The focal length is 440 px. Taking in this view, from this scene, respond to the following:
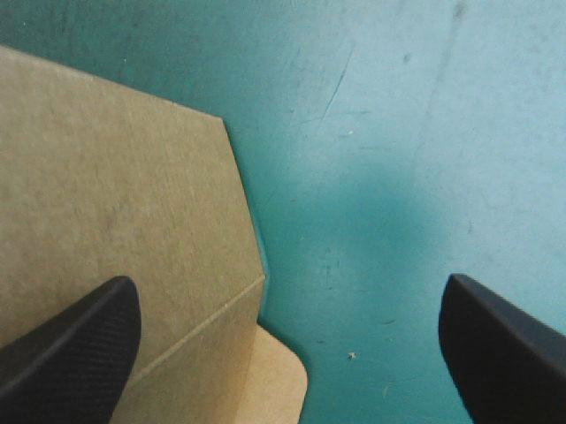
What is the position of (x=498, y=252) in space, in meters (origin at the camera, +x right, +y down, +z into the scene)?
(0.120, 0.034, 0.246)

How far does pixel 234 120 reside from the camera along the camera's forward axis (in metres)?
0.27

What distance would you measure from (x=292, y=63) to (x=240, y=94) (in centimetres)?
3.7

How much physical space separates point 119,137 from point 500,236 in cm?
20.5

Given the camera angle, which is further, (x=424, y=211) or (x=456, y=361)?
(x=424, y=211)

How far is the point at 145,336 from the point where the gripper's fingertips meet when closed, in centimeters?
5.2

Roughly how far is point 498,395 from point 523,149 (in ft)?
0.60

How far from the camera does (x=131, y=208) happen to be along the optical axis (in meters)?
0.15

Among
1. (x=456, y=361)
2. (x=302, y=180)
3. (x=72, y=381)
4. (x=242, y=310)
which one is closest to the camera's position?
(x=72, y=381)

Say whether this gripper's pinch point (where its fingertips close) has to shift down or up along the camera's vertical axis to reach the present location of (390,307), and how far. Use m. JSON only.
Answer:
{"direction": "down", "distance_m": 0.037}

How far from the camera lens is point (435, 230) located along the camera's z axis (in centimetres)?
25.2

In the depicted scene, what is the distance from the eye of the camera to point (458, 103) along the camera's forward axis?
0.25m

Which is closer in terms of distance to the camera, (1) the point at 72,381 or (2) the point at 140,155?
(1) the point at 72,381

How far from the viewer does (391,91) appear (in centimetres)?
25.4

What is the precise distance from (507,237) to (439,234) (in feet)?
0.12

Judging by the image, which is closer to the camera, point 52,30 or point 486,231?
point 486,231

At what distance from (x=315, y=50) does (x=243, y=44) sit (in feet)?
0.15

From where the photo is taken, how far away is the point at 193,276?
0.599ft

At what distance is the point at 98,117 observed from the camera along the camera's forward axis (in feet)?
0.48

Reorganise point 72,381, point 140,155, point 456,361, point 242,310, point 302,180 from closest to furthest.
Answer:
point 72,381 → point 456,361 → point 140,155 → point 242,310 → point 302,180

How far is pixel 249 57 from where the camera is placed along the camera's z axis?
10.66 inches

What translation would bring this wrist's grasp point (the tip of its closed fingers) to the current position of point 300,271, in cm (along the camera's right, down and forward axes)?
(1.0, 1.7, 14.7)

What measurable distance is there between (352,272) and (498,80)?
135 mm

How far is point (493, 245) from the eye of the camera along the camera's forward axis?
24.6 cm

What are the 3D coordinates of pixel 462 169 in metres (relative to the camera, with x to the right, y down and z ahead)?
(0.101, -0.013, 0.248)

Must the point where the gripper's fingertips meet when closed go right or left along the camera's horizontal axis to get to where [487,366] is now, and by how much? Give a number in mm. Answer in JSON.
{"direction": "right", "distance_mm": 44}

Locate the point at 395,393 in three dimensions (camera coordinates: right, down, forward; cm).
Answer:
(6.7, 12.0, 26.1)
